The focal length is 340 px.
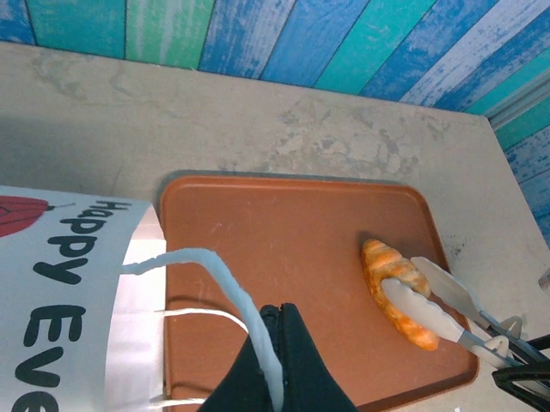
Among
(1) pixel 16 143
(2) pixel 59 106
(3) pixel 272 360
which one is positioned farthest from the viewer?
(2) pixel 59 106

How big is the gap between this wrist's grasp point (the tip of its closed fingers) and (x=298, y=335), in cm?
2.3

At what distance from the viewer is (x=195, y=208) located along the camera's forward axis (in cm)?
36.3

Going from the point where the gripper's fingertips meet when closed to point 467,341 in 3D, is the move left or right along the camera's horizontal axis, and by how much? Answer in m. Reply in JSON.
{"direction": "right", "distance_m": 0.184}

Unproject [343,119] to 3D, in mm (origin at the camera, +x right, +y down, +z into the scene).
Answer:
(104, -135, 520)

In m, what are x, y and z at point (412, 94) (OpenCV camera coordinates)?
(0.256, -0.209, 0.626)

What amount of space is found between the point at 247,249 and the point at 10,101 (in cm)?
28.3

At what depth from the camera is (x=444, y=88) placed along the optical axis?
0.628 meters

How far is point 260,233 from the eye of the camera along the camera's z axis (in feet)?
1.253

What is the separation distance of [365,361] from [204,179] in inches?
10.66

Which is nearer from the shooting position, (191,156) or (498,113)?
(191,156)

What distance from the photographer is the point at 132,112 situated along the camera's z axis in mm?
384

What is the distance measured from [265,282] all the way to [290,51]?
0.326 metres

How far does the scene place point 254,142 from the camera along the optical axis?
43.6cm

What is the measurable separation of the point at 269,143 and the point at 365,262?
0.194 metres

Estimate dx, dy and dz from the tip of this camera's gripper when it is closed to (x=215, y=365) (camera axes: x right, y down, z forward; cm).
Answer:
(-5.8, 11.4, 21.4)

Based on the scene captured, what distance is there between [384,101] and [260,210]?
1.107 feet

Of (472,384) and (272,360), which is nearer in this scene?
(272,360)

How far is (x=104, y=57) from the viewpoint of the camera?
1.302 ft

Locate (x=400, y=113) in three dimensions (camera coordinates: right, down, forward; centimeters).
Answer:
(21.7, -16.3, 58.8)

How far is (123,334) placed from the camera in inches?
11.21

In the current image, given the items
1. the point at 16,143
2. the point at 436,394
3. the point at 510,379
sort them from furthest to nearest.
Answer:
the point at 436,394, the point at 16,143, the point at 510,379

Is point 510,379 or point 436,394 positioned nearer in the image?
point 510,379

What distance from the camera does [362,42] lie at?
1.598 ft

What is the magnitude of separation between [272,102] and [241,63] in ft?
0.238

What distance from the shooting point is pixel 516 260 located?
55.4 cm

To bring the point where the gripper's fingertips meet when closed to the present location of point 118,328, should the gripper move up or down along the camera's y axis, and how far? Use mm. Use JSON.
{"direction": "down", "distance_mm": 71}
